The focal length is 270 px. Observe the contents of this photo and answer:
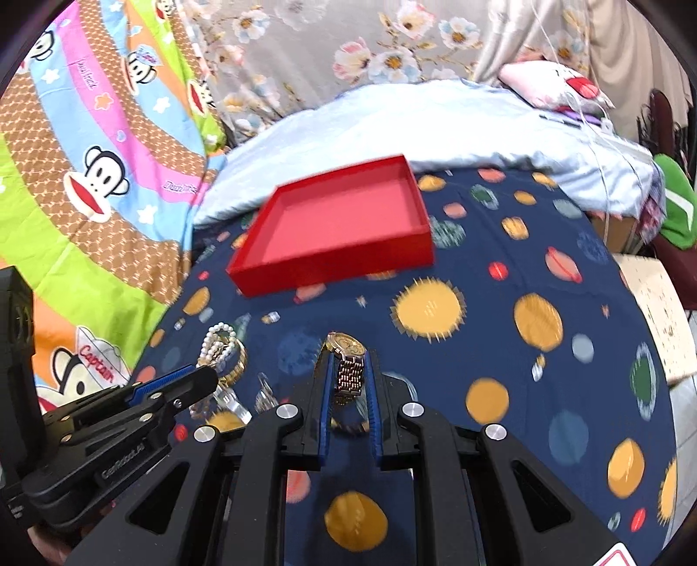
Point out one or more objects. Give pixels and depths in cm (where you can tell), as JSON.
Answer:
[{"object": "colourful monkey-print blanket", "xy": [87, 173]}, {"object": "gold watch", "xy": [346, 363], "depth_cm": 11.7}]

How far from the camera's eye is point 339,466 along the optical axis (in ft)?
0.574

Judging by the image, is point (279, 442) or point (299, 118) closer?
point (279, 442)

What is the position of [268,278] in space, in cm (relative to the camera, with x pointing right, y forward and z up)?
(-9.5, 30.8, 1.7)

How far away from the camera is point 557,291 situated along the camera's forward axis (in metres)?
0.212

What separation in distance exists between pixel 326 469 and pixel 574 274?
306 mm

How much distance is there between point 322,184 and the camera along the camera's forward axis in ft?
1.496

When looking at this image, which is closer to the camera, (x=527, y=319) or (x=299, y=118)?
(x=527, y=319)

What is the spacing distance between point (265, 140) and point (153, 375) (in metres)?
0.922

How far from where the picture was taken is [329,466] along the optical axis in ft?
0.580

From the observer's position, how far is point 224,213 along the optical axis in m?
0.522

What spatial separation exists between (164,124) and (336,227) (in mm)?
783

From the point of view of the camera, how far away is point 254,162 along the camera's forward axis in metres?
0.686

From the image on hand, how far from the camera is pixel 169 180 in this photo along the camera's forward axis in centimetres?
59.3

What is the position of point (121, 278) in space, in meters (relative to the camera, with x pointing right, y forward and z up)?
(-0.463, 0.401, 0.029)

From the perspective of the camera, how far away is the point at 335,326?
268 millimetres

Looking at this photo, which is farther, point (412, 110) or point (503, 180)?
point (412, 110)

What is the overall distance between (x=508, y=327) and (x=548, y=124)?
0.669m
